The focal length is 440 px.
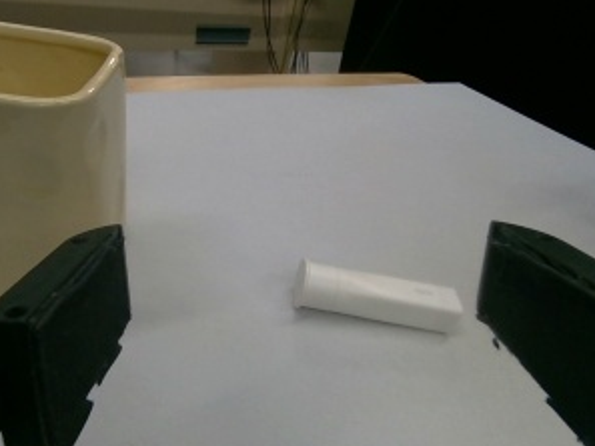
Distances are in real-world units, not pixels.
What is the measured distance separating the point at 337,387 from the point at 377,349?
1.39 inches

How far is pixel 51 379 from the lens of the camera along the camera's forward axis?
0.200 feet

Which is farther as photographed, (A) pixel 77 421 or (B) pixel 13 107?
(B) pixel 13 107

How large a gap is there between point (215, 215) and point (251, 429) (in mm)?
148

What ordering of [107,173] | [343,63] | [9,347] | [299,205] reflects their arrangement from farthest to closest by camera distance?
[343,63]
[299,205]
[107,173]
[9,347]

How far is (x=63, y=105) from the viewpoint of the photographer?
13.9 cm

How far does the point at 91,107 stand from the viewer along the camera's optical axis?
0.492ft

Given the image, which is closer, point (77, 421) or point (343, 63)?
point (77, 421)

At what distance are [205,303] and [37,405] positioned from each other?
0.557 feet

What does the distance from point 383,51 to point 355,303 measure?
1.432 metres

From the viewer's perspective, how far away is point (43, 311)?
2.38 inches

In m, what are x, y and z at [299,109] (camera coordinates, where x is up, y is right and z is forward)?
(0.124, 0.001, 0.472)

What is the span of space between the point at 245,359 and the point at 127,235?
10.9 centimetres

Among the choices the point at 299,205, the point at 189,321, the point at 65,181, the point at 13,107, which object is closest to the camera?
the point at 13,107

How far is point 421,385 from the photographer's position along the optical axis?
22.0 cm

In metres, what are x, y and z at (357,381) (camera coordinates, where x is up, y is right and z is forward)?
(-0.076, 0.028, 0.213)

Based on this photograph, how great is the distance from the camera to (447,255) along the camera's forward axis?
315mm

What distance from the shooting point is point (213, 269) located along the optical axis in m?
0.251

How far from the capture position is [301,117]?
1.488 ft

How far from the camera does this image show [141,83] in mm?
481

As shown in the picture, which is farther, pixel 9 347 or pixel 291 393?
pixel 291 393

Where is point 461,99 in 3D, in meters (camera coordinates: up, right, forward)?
(0.173, 0.226, 0.625)
